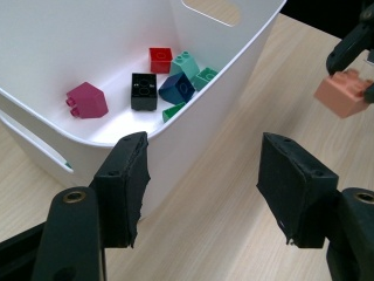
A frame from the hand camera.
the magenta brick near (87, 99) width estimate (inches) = 1.7
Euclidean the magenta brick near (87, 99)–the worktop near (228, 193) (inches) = 7.4
